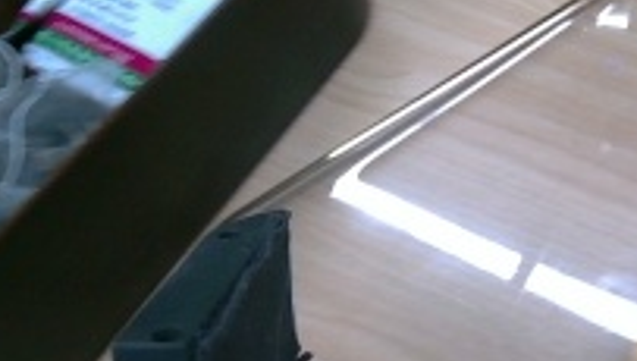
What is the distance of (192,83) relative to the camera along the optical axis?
0.213 metres

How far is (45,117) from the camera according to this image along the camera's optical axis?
0.212 meters

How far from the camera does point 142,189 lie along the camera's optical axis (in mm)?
215

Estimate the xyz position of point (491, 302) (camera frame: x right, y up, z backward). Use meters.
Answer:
(0.054, -0.038, -0.204)

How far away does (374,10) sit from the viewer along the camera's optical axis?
0.284 meters

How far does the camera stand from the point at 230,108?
0.231 meters

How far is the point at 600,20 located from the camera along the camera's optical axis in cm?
25.2

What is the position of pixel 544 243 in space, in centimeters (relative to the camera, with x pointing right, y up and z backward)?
(7.3, -2.0, -21.0)

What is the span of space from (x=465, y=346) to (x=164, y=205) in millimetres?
103

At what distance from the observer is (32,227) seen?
189mm

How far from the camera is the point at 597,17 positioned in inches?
9.97

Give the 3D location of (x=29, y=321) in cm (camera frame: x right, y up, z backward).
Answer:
(-7.7, -3.9, -20.1)

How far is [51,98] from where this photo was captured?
8.43 inches

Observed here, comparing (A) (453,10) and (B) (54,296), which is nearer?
(B) (54,296)

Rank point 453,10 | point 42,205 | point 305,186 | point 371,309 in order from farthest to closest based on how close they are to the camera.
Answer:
point 453,10 → point 305,186 → point 371,309 → point 42,205

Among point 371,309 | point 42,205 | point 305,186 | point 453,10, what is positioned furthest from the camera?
point 453,10

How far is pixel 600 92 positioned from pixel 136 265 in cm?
16.8

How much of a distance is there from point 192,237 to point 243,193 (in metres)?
0.023

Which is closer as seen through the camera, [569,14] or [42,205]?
[42,205]

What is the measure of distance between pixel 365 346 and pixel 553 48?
133mm

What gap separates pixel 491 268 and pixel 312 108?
95 millimetres

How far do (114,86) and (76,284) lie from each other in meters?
0.059
